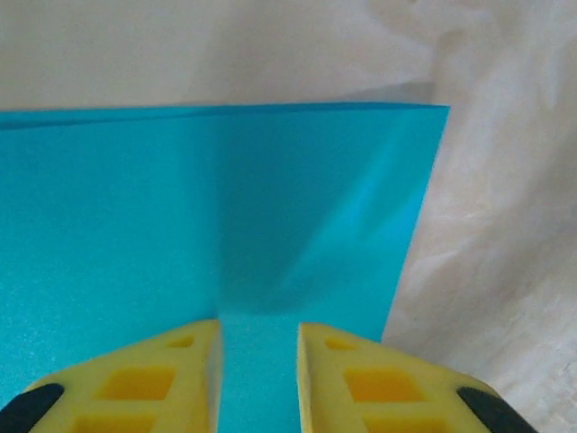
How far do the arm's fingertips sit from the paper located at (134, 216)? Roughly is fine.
Roughly 4cm
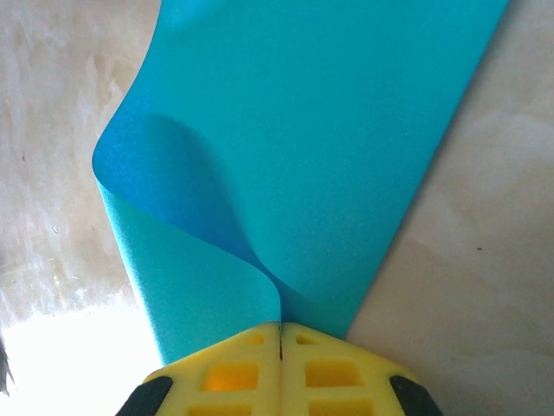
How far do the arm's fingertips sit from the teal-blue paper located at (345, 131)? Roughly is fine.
Roughly 6cm
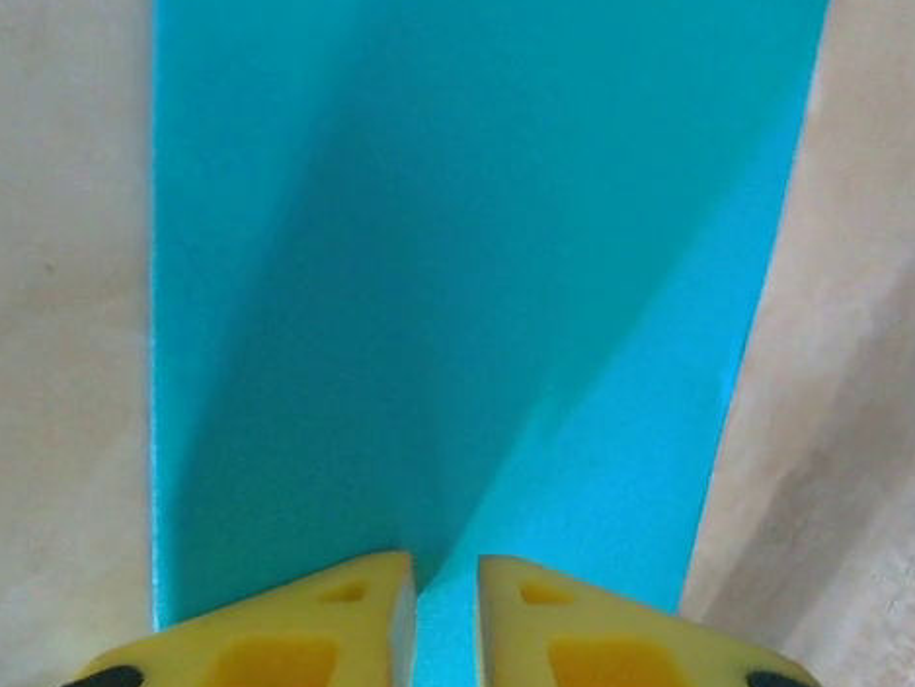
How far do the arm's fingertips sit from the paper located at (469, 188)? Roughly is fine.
Roughly 5cm
